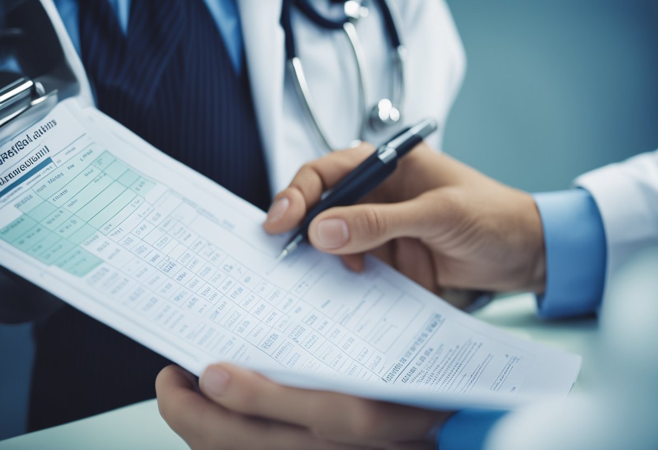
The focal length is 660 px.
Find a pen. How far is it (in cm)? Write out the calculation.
Location: (364, 177)
Edges: (276, 258), (433, 120)
Size in the image = sqrt((433 - 276)**2 + (258 - 120)**2) = 209 px
Physical size ~ 11.2 cm
Distance = focal length * physical size / size in the image = 660 * 11.2 / 209 = 35.4 cm
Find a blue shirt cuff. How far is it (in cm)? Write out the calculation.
Location: (572, 252)
Edges: (570, 189), (573, 315)
Size in the image = sqrt((573 - 570)**2 + (315 - 189)**2) = 126 px
Physical size ~ 7.6 cm
Distance = focal length * physical size / size in the image = 660 * 7.6 / 126 = 39.8 cm
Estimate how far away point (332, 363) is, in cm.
29.3
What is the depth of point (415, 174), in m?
0.399
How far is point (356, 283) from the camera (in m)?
0.337
